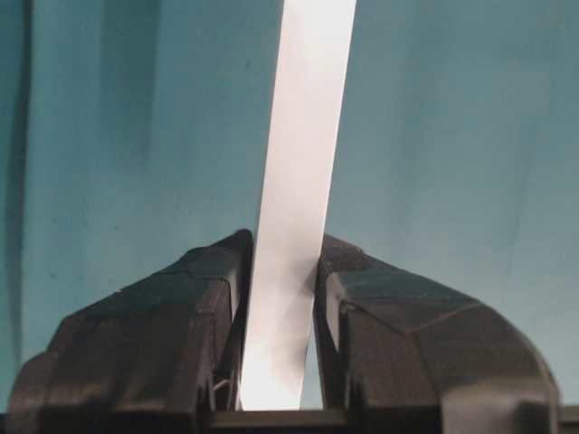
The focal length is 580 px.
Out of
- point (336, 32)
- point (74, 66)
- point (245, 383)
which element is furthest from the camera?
point (74, 66)

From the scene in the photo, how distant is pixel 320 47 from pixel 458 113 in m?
0.29

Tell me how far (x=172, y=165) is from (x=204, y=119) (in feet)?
0.12

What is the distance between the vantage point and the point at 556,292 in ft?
1.35

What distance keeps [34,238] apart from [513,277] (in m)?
0.33

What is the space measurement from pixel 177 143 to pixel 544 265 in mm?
269

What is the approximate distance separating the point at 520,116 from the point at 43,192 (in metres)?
0.32

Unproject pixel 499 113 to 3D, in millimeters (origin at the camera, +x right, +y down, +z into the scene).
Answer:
(148, -67, 385)

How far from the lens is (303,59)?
4.61 inches

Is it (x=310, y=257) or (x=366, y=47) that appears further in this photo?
(x=366, y=47)

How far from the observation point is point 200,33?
0.37 m

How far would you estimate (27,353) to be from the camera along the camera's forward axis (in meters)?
0.40

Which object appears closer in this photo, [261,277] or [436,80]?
[261,277]

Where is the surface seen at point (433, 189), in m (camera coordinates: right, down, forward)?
(0.106, -0.016, 0.394)

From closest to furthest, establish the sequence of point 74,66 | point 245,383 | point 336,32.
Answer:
point 336,32
point 245,383
point 74,66

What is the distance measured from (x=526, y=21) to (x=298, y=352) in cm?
32.6

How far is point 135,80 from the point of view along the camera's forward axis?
1.219 feet

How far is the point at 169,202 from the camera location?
0.39 m

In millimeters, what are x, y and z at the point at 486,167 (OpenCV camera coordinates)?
(141, -31, 392)

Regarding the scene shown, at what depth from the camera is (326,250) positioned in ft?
0.43

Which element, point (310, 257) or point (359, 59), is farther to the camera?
point (359, 59)

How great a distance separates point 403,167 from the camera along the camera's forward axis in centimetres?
39.1

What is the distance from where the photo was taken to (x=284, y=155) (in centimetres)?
12.2
